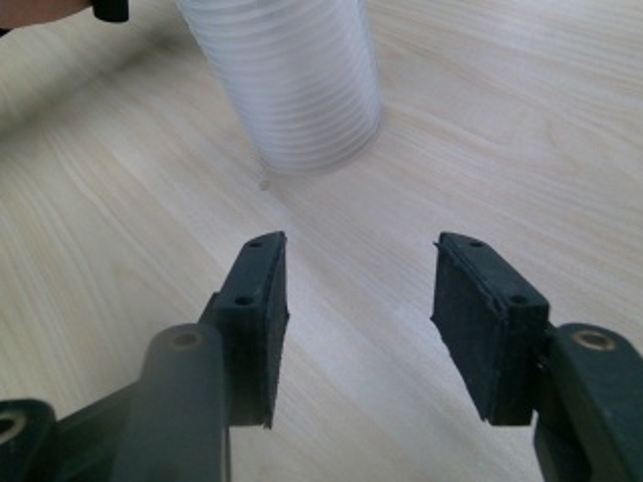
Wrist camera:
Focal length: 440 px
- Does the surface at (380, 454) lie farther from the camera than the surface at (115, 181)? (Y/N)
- N.
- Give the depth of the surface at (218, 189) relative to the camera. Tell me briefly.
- I'd estimate 22.5 cm.
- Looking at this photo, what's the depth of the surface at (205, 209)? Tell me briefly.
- Roughly 21.9 cm from the viewpoint.
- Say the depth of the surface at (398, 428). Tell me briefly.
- Roughly 14.0 cm.
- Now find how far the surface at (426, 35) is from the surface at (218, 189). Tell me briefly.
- approx 14.9 cm
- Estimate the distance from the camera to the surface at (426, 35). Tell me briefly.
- I'd estimate 25.0 cm.
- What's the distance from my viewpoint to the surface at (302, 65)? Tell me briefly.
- 17.1 cm or so.
